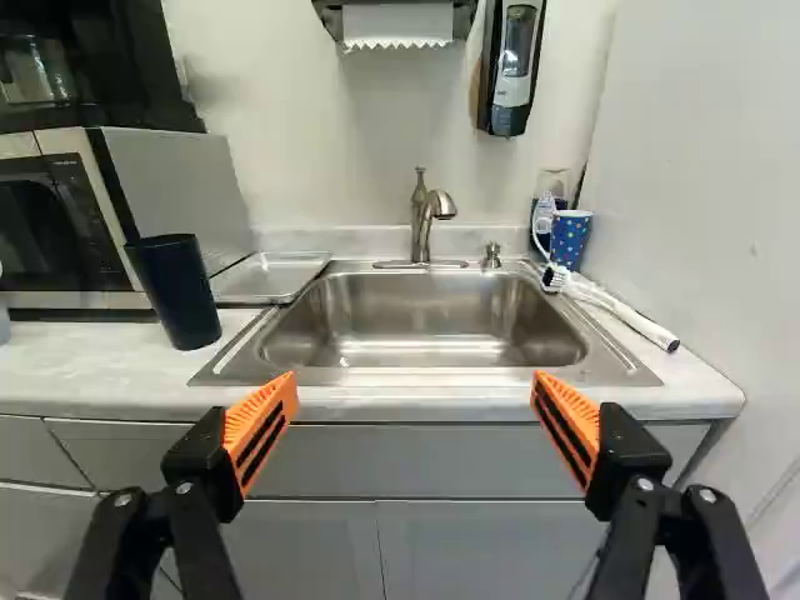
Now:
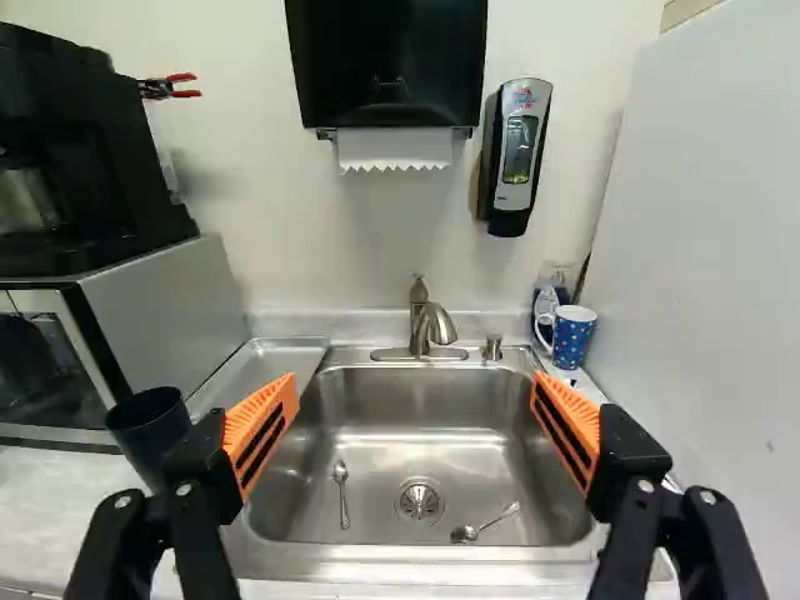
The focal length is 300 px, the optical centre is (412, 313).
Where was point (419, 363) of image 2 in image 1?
[420, 269]
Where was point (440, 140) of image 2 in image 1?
[442, 17]
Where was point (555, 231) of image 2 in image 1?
[554, 140]
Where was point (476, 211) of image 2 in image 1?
[476, 117]
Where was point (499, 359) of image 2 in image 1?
[498, 267]
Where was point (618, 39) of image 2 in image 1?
out of view
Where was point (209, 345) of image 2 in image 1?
[217, 242]
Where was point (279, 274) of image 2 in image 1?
[283, 188]
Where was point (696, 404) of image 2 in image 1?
[684, 250]
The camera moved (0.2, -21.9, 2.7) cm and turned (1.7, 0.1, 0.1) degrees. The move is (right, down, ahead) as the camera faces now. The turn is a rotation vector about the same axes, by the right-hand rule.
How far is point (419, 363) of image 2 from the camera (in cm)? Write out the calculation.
Match in image 1: (420, 269)
Lens distortion: small
With the camera's turn undone = (420, 269) rotated by (-1.7, -0.1, -0.1) degrees = (419, 278)
Disparity in y = 278 - 363 = -85 px
Pixels from centre = 278 - 313 = -35 px
Depth = (focal length × move down - pixels from centre × move ahead) / disparity = (300 × (-21.9) - (-35) × 2.7) / (-85) = (-6570 - (-94.5)) / (-85) = -6475.5 / (-85) = 76.2 cm
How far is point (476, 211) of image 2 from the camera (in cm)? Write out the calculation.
Match in image 1: (476, 117)
Lens distortion: small
With the camera's turn undone = (476, 117) rotated by (-1.7, -0.1, -0.1) degrees = (474, 129)
Disparity in y = 129 - 211 = -82 px
Pixels from centre = 129 - 313 = -184 px
Depth = (focal length × move down - pixels from centre × move ahead) / disparity = (300 × (-21.9) - (-184) × 2.7) / (-82) = (-6570 - (-496.8)) / (-82) = -6073.2 / (-82) = 74.1 cm
